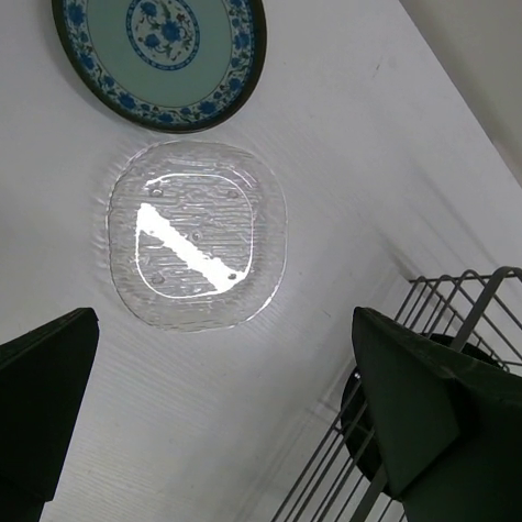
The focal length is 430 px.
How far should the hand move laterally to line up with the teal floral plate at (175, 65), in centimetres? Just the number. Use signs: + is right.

-3.9

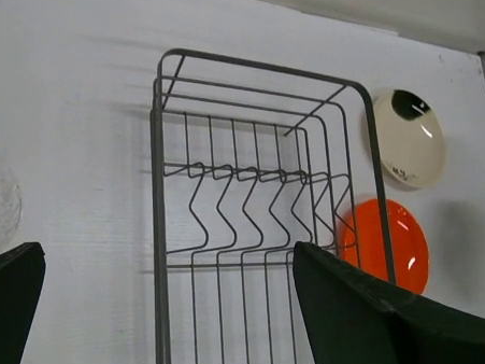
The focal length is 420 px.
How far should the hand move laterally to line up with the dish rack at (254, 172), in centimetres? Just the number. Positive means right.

9.7

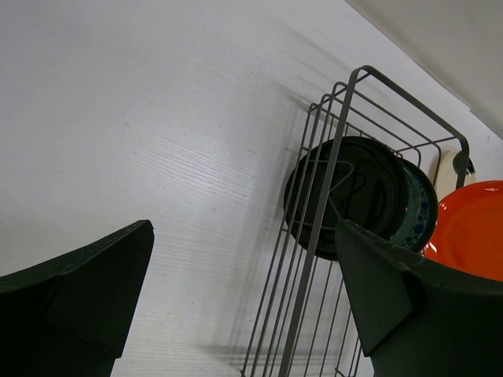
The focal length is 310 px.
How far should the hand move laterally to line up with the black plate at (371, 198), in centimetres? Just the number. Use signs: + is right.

13.8

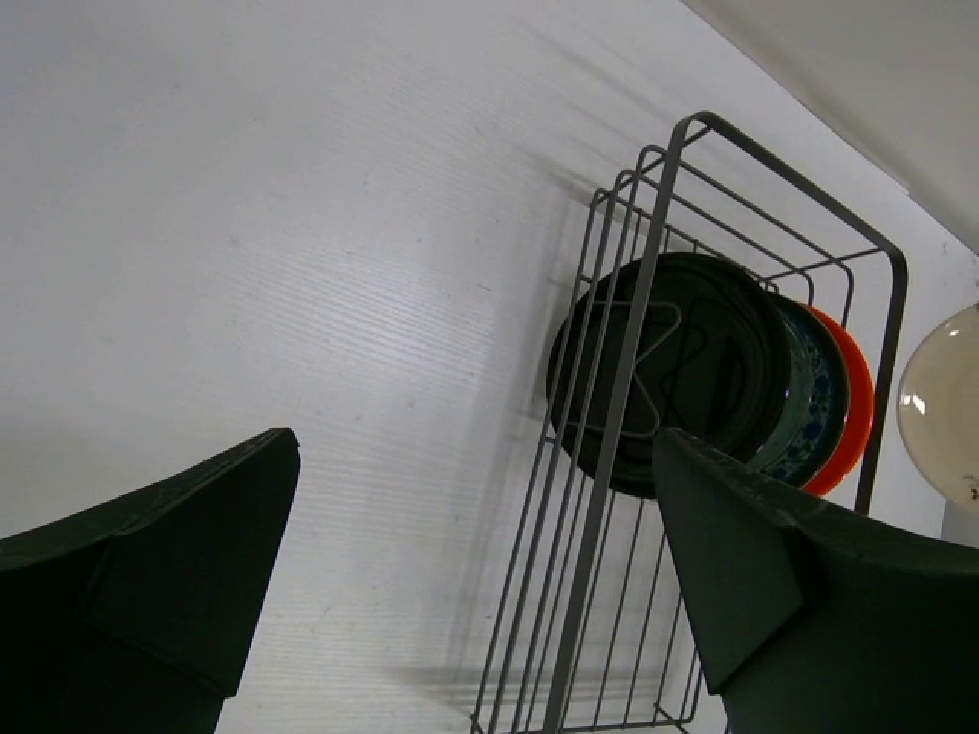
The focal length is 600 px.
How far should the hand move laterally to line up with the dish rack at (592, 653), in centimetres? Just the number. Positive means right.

8.0

